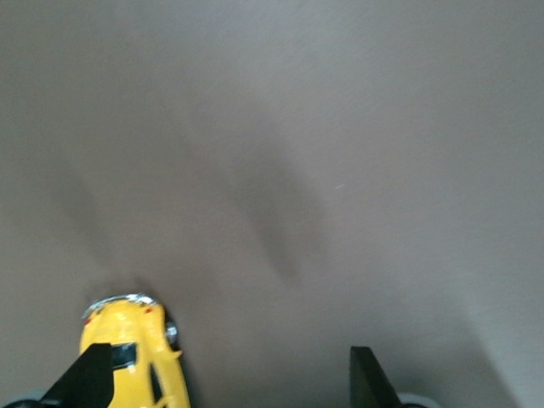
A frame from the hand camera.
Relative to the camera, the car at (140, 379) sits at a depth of 0.187 m.
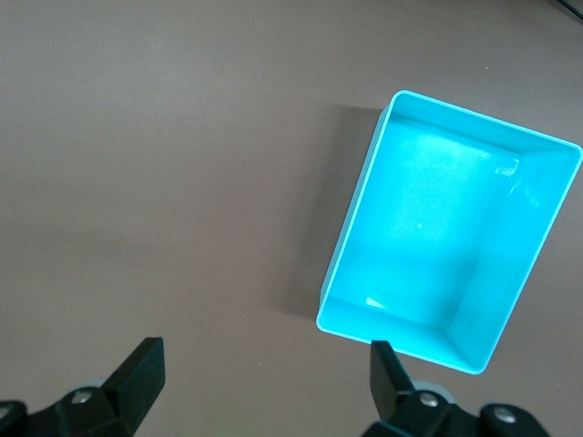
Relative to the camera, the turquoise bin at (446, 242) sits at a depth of 0.540 m.
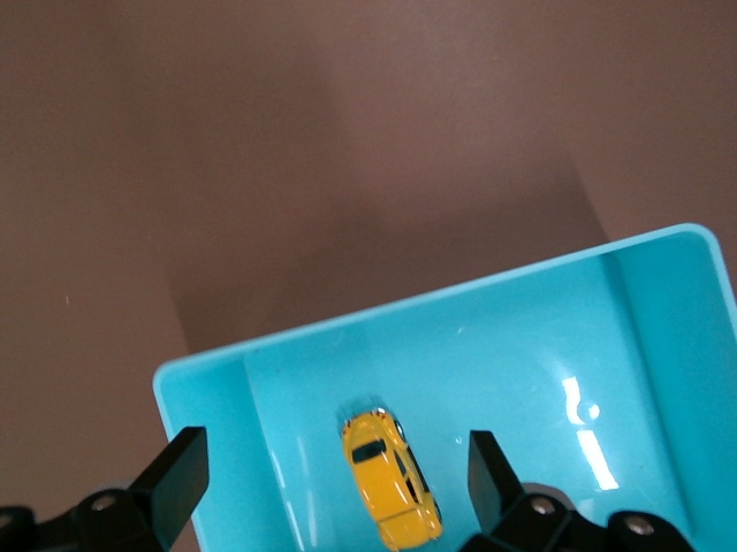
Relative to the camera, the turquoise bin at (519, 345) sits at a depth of 0.331 m.
